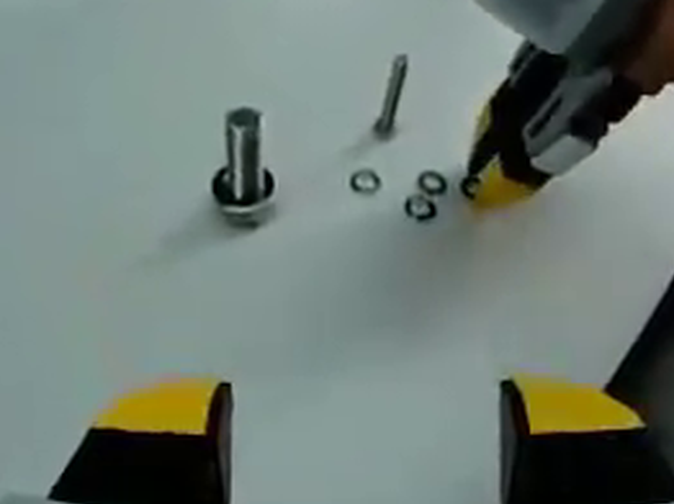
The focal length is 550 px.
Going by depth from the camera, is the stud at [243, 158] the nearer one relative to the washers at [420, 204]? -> yes
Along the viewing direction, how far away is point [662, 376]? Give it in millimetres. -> 277
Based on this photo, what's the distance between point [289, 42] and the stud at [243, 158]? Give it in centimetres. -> 18.1
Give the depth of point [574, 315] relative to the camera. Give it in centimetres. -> 29.1
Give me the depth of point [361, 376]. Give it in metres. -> 0.261
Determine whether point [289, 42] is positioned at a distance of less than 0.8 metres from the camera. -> yes
